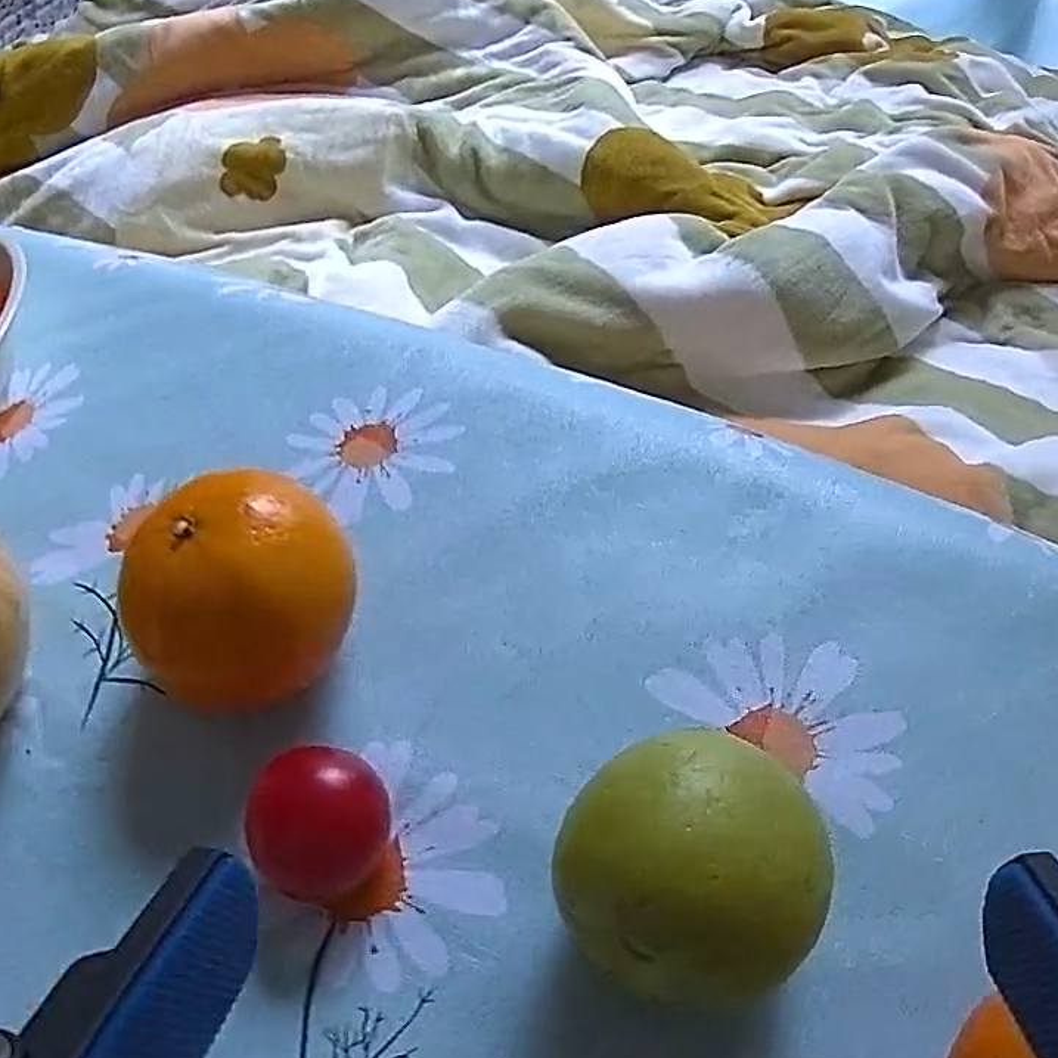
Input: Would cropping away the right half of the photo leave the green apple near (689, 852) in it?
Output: no
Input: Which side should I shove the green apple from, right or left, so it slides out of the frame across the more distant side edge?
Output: right
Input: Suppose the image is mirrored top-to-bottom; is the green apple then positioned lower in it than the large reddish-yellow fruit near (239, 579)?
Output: no
